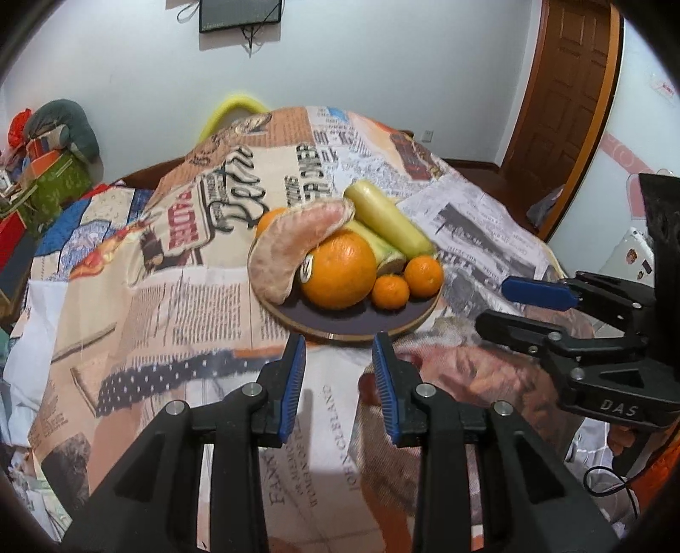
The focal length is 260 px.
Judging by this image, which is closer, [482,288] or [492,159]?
[482,288]

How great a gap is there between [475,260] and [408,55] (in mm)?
1555

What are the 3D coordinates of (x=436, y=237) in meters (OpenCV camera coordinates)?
(0.119, -0.046, 0.309)

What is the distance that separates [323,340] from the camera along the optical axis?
8.13 inches

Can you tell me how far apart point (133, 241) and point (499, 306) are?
0.436 meters

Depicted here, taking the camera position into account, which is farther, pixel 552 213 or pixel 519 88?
pixel 519 88

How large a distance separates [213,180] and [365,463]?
40.5 centimetres

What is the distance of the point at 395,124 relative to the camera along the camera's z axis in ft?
4.891

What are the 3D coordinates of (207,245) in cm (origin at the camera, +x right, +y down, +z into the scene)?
(-14.4, -3.1, 25.4)

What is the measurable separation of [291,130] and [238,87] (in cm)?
93.5

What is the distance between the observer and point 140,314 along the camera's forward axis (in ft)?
0.644

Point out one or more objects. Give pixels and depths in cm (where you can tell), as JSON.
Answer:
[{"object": "peeled pomelo segment", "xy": [293, 247], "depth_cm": 19.7}, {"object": "dark round plate", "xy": [340, 326], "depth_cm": 21.0}, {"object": "wooden door", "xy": [565, 106]}]

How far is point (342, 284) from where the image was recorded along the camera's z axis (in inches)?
7.69

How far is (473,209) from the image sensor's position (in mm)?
384

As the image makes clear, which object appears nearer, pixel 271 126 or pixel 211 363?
pixel 211 363

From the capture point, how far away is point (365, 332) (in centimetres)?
20.2

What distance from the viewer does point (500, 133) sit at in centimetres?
174.1

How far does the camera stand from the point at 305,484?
0.401 ft
